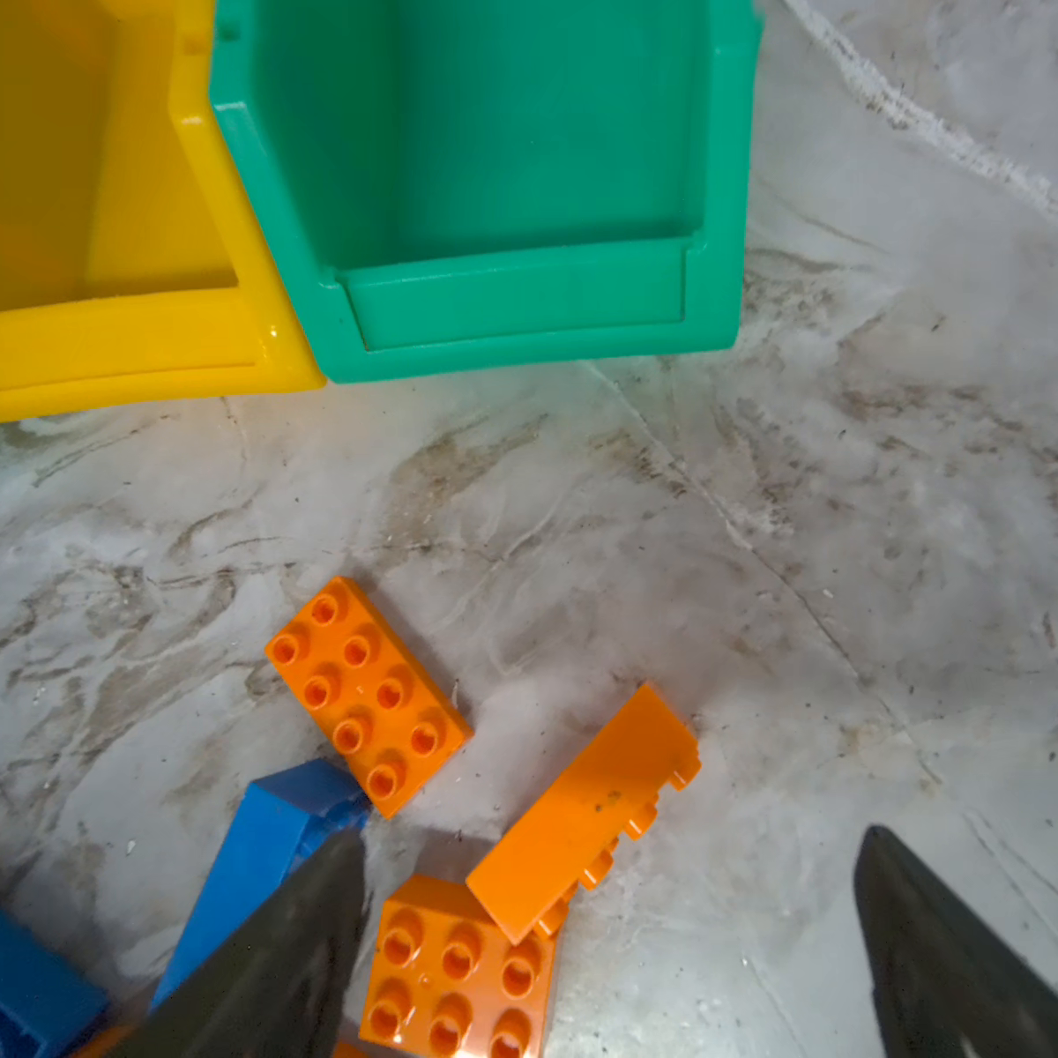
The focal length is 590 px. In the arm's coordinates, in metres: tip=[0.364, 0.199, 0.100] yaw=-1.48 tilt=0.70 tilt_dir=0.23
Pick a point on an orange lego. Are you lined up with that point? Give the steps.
Orange lego: pixel (598, 802)
Spot straight below the gripper: (640, 796)
Gap right in the image ≈ -0.010 m
Gap up in the image ≈ -0.002 m
Image right, in the arm's axes = (cos(yaw), sin(yaw)) = (cos(-1.48), sin(-1.48)) = (0.091, -0.996)
Image up, in the arm's axes = (-sin(yaw), cos(yaw)) = (0.996, 0.091)
Move = gap right · image right + gap up · image up = -0.010 · (0.091, -0.996) + (-0.002) · (0.996, 0.091) = (-0.003, 0.010) m
Goal = tip + move = (0.364, 0.199) + (-0.003, 0.010) = (0.361, 0.209) m
Distance to move = √((-0.003)² + 0.010²) = 0.010 m
Lined up (within 0.02 m)? 0.010 < 0.02, so yes
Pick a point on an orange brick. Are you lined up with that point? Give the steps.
Orange brick: pixel (351, 670)
Spot straight below the gripper: (640, 796)
Gap right in the image ≈ -0.090 m
Gap up in the image ≈ 0.028 m
Image right, in the arm's axes = (cos(yaw), sin(yaw)) = (cos(-1.48), sin(-1.48)) = (0.091, -0.996)
Image up, in the arm's axes = (-sin(yaw), cos(yaw)) = (0.996, 0.091)
Move = gap right · image right + gap up · image up = -0.090 · (0.091, -0.996) + 0.028 · (0.996, 0.091) = (0.020, 0.092) m
Goal = tip + move = (0.364, 0.199) + (0.020, 0.092) = (0.384, 0.291) m
Distance to move = √(0.020² + 0.092²) = 0.094 m
Lined up (within 0.02 m)? 0.094 ≥ 0.02, so no
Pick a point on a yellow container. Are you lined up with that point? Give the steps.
Yellow container: pixel (16, 207)
Spot straight below the gripper: (640, 796)
Gap right in the image ≈ -0.209 m
Gap up in the image ≈ 0.170 m
Image right, in the arm's axes = (cos(yaw), sin(yaw)) = (cos(-1.48), sin(-1.48)) = (0.091, -0.996)
Image up, in the arm's axes = (-sin(yaw), cos(yaw)) = (0.996, 0.091)
Move = gap right · image right + gap up · image up = -0.209 · (0.091, -0.996) + 0.170 · (0.996, 0.091) = (0.150, 0.224) m
Goal = tip + move = (0.364, 0.199) + (0.150, 0.224) = (0.514, 0.423) m
Distance to move = √(0.150² + 0.224²) = 0.270 m
Lined up (within 0.02 m)? 0.270 ≥ 0.02, so no
